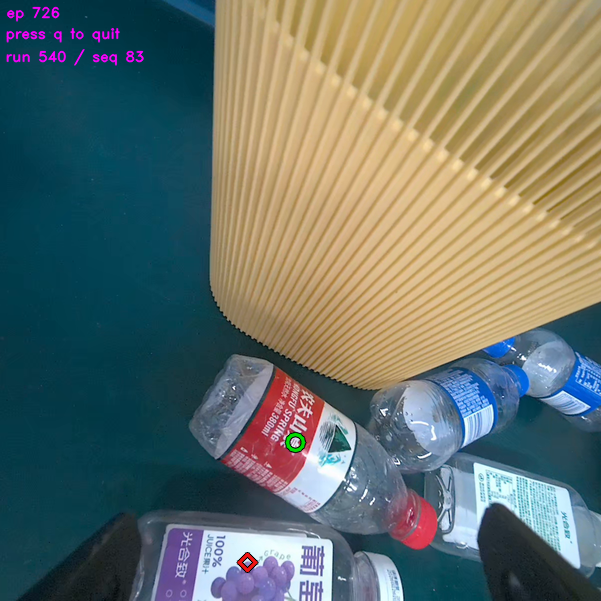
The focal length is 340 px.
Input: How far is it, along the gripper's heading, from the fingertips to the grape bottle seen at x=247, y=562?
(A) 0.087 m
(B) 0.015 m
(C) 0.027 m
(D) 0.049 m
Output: D
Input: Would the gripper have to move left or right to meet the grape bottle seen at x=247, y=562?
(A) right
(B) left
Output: B
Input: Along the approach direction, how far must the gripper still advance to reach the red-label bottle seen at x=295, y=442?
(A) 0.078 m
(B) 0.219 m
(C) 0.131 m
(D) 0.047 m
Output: A
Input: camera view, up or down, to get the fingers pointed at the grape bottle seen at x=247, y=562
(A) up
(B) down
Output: B
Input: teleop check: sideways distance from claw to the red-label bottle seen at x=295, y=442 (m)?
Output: left: 0.003 m
